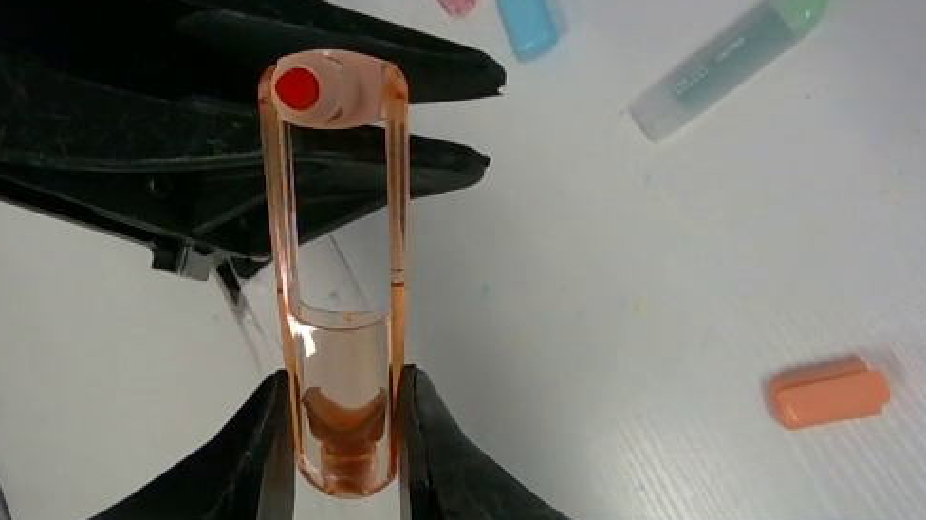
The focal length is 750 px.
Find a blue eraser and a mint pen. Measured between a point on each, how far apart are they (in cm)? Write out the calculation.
Blue eraser: pixel (522, 6), depth ≈ 38.8 cm
Mint pen: pixel (780, 19), depth ≈ 32.4 cm
Difference in the image plane ≈ 10.4 cm
Depth difference = 38.8 − 32.4 = 6.4 cm
Straight-line distance = √(difference in the image plane² + depth difference²) = √(10.4² + 6.4²) = 12.2 cm
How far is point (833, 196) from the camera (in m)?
0.323
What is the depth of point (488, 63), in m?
0.174
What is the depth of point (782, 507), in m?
0.339
